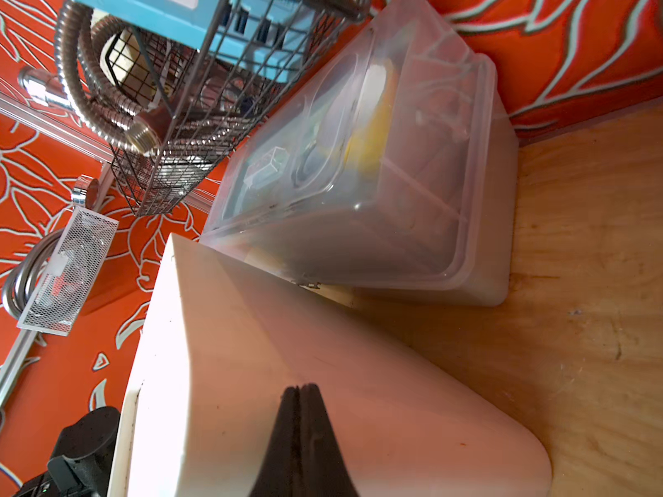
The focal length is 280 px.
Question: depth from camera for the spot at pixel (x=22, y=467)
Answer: 576 mm

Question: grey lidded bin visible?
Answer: yep

